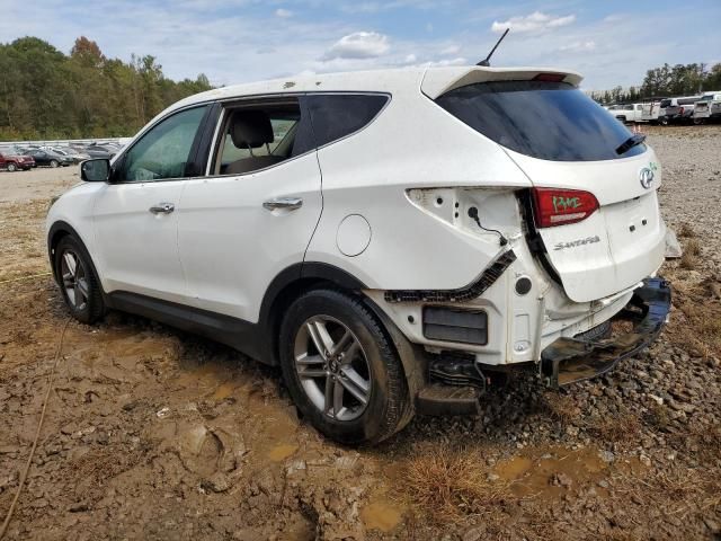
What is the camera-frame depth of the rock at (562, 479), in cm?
274.6
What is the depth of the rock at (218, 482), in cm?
289.1
